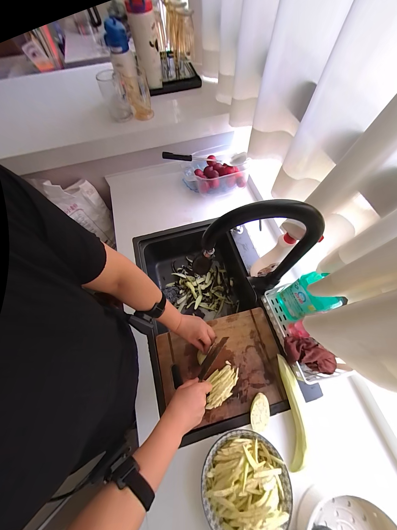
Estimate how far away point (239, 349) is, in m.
0.56
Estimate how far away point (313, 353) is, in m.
0.50
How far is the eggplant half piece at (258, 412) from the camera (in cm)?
50.7
